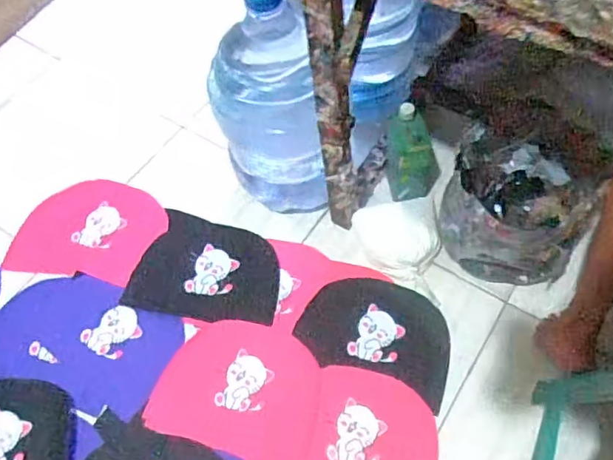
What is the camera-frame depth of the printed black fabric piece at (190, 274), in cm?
107.8
